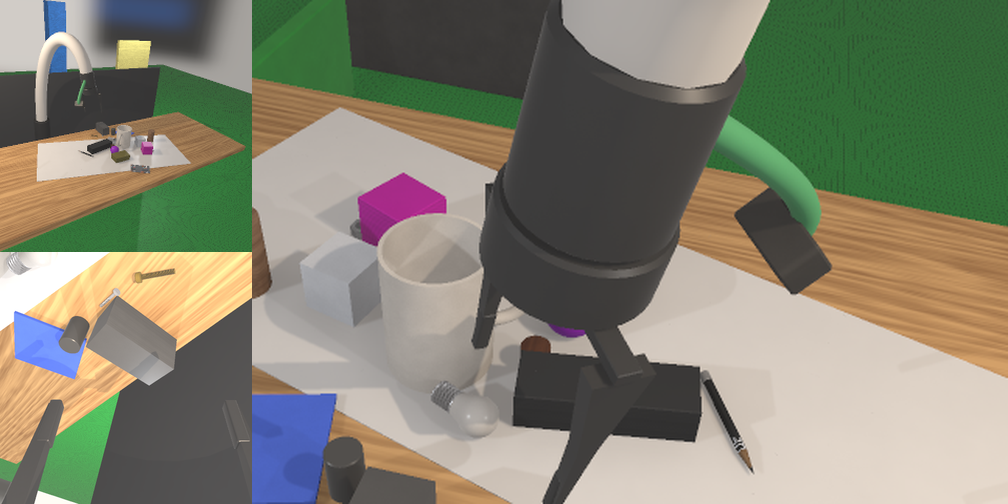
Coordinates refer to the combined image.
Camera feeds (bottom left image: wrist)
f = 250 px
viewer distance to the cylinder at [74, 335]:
26.4 centimeters
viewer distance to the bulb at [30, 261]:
21.5 centimeters
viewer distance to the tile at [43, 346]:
32.6 centimeters
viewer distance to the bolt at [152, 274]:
22.1 centimeters
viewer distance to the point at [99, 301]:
26.2 centimeters
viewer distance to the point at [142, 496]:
64.7 centimeters
